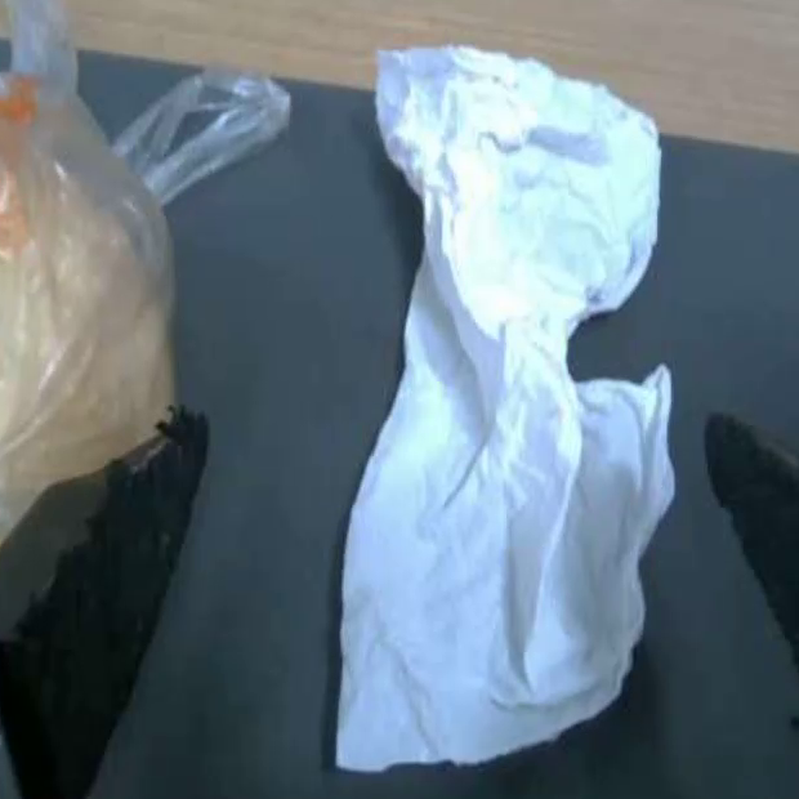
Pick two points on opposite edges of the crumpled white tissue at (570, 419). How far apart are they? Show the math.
Real size ≈ 6.6 cm
Opposite edges: (392, 408), (667, 426)
Apparent size = √((667 - 392)² + (426 - 408)²) = 276 px
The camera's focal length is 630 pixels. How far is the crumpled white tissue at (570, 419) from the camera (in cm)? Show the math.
Depth = focal length × real size / apparent size = 630 × 6.6 / 276 = 15.1 cm
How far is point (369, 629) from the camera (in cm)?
12.2
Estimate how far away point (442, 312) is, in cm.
16.4
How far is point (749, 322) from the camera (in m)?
0.19
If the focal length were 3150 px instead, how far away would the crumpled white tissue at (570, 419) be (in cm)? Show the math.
Depth = focal length × real size / apparent size = 3150 × 6.6 / 276 = 75.3 cm
